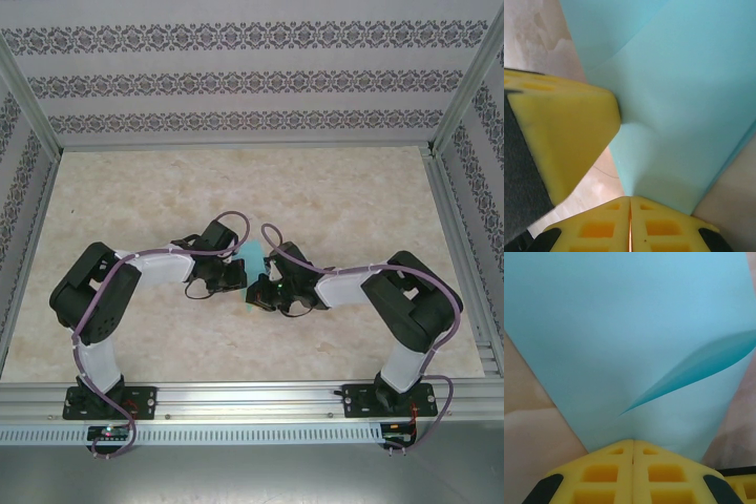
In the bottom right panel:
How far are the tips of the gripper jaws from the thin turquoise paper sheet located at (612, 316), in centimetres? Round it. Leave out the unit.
6
